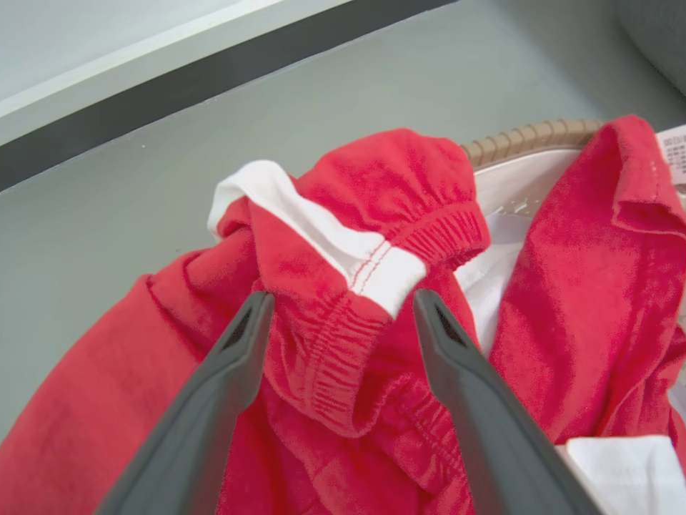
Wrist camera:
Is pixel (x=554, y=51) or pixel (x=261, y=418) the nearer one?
pixel (x=261, y=418)

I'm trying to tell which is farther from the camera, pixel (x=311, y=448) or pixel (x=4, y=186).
pixel (x=4, y=186)

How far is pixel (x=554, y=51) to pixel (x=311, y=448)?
46.7 centimeters

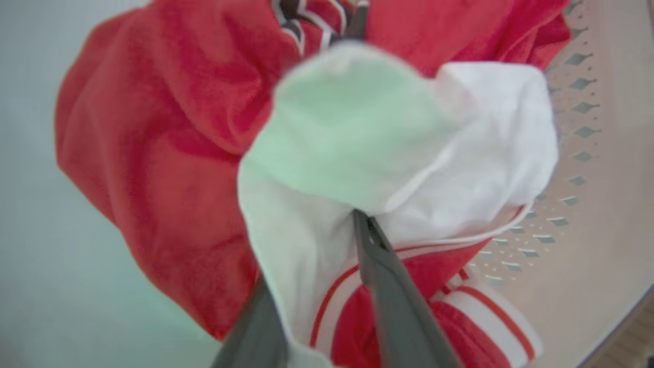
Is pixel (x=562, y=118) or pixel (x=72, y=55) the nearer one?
pixel (x=72, y=55)

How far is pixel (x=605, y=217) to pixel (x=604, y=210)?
0.4 centimeters

